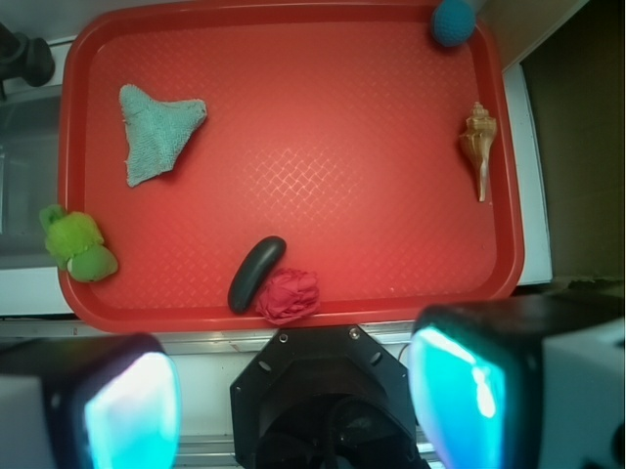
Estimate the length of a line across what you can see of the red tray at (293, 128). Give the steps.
Real size: about 42.2 cm
Edge pixels: (59, 169), (512, 157)
Apparent size = sqrt((512 - 59)^2 + (169 - 157)^2) = 453 px
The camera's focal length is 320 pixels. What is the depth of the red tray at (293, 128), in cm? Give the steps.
Distance from the camera = focal length * real size / apparent size = 320 * 42.2 / 453 = 29.8 cm
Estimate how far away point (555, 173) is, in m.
0.29
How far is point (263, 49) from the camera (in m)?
0.31
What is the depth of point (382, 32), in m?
0.32
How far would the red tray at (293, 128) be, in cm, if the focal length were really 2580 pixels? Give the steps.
Distance from the camera = focal length * real size / apparent size = 2580 * 42.2 / 453 = 240.3 cm
